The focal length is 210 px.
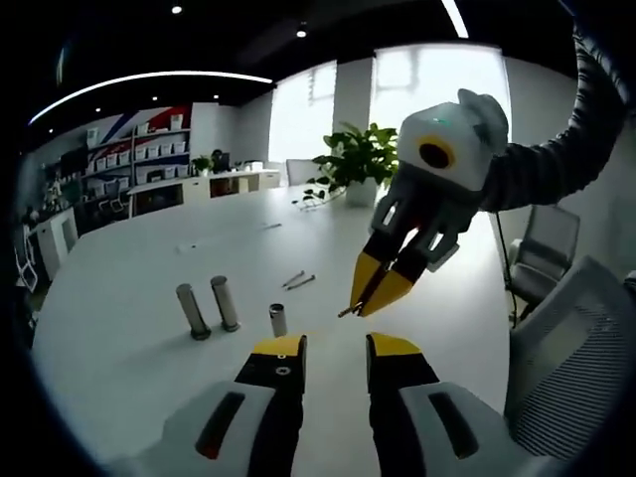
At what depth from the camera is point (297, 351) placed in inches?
3.36

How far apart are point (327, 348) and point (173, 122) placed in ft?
18.053

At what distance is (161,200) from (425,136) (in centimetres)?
501.5

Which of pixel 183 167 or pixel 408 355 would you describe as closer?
pixel 408 355

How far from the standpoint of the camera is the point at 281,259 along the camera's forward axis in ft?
1.277

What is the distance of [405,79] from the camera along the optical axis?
2011mm

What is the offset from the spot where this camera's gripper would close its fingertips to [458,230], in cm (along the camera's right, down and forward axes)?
(9.7, -6.9, 3.0)

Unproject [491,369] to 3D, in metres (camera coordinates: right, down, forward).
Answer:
(0.183, 0.144, 0.156)

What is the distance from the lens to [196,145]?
12.725 ft

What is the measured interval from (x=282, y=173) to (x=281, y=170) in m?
0.068

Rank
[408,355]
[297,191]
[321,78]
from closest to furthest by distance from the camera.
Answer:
[408,355] < [297,191] < [321,78]

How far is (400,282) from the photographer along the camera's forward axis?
151 mm

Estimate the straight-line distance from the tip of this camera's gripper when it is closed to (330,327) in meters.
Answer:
0.127

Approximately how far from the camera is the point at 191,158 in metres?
3.862

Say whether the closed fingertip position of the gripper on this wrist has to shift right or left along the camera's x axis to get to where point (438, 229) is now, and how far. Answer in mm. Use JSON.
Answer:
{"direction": "right", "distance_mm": 83}

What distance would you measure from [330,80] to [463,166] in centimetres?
369.1

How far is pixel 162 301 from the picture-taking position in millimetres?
230

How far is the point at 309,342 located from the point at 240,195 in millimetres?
1010

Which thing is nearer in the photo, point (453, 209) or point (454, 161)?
point (454, 161)

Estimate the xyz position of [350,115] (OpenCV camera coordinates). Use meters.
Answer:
(0.260, -1.762, 2.528)

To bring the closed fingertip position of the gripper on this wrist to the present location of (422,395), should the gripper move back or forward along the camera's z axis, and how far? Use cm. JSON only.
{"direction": "back", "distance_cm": 6.4}

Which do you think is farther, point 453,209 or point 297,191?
point 297,191

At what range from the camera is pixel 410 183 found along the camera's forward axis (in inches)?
6.61

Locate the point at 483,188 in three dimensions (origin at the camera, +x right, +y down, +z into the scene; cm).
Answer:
(11.4, -4.1, 12.4)

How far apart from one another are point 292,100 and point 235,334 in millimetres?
4277

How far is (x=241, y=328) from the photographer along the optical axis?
0.218 meters

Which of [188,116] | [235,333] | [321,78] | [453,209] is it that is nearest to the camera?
[453,209]
